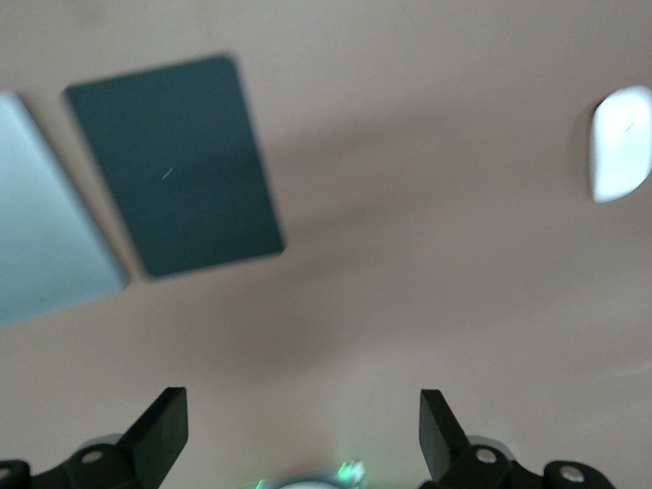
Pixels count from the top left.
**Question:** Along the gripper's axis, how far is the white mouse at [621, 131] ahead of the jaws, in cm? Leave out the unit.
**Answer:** 26.2

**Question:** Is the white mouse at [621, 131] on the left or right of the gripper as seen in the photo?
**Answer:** right

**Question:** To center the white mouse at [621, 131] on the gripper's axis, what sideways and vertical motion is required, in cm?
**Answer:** 31.7 right, 16.3 up

